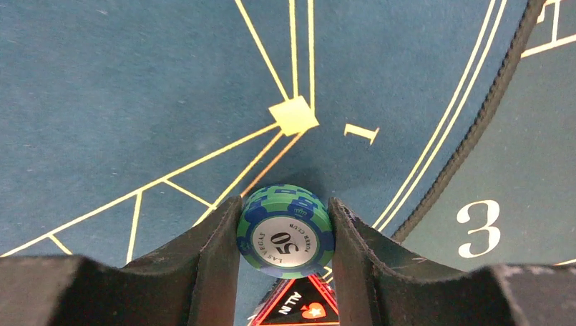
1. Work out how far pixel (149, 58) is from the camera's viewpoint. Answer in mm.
126mm from the camera.
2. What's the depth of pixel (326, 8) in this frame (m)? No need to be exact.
I'd say 0.12m.
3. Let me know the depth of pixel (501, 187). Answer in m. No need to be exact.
I'd say 0.17m.
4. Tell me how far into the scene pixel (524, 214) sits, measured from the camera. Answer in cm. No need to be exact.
Around 18cm.
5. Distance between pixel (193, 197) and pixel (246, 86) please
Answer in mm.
Best guess: 63mm.
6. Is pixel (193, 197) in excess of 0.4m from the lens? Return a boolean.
False
